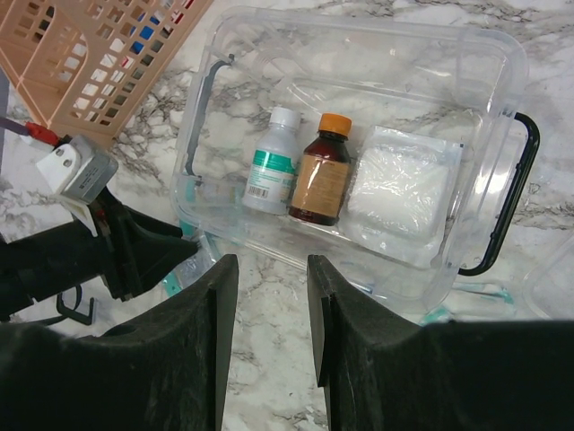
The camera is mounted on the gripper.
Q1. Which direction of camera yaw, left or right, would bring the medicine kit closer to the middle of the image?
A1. Right.

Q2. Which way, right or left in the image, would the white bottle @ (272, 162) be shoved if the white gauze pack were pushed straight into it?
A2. Left.

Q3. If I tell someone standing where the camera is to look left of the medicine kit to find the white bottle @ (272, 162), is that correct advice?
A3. Yes.

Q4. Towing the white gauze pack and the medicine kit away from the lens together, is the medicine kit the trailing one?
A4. Yes.

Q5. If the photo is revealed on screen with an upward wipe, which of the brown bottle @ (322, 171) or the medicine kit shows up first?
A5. The brown bottle.

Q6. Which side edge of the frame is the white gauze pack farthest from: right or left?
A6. Left.

